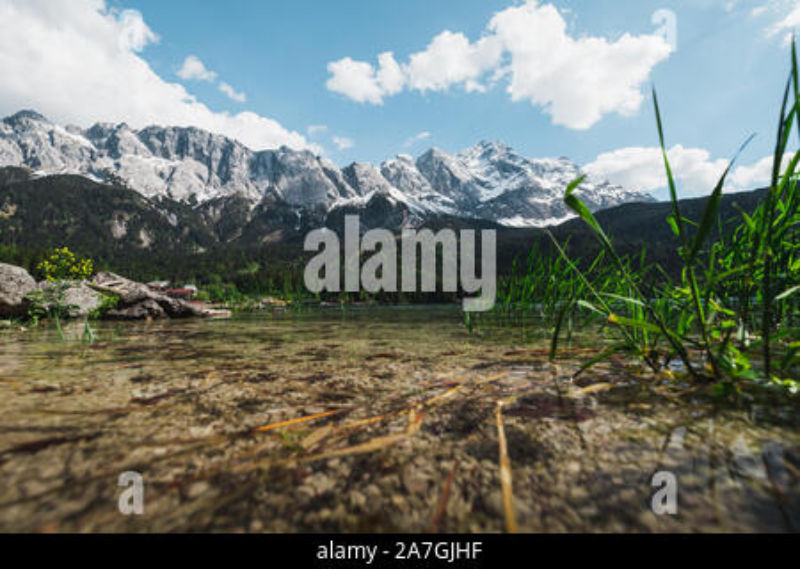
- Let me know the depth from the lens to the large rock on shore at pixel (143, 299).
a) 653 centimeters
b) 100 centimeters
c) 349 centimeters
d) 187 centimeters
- c
